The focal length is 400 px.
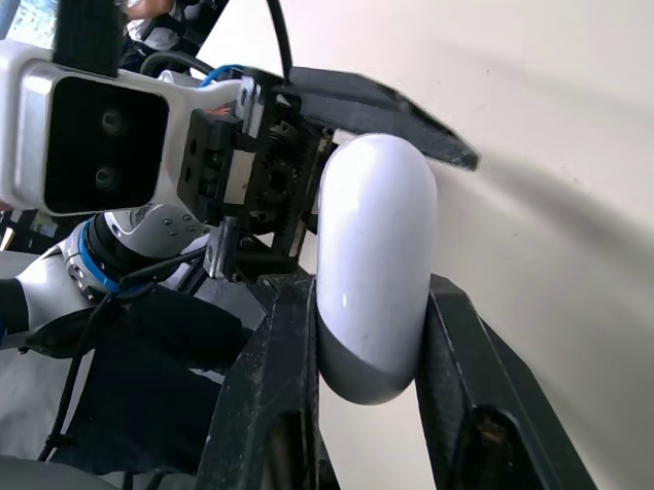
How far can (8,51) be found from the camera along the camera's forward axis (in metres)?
0.11

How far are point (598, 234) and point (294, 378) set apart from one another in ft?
0.49

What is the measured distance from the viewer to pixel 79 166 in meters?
0.12

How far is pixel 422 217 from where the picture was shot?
0.07 m

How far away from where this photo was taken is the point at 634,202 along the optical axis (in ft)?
0.50

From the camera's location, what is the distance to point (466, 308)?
73mm

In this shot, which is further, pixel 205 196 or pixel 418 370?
pixel 205 196

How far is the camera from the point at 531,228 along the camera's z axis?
177 millimetres

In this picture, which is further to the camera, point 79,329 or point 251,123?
point 79,329

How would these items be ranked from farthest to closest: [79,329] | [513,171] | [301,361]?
1. [79,329]
2. [513,171]
3. [301,361]

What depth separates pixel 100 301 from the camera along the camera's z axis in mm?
286

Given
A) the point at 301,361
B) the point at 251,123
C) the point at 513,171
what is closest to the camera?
the point at 301,361

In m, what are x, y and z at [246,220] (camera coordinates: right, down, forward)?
(-0.030, -0.009, 0.152)

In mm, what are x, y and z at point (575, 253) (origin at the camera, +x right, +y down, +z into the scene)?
(101, 4, 161)

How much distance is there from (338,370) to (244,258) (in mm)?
92

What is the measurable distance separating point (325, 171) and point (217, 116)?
80mm

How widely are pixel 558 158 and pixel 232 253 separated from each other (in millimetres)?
149

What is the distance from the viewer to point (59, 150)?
0.370ft

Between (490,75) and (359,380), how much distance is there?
0.680ft

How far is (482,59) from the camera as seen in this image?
0.23 m

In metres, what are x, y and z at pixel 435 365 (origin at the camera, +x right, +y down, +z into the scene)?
(0.019, 0.021, 0.070)

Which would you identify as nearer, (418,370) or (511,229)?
(418,370)

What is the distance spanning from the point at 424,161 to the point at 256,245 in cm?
9.7
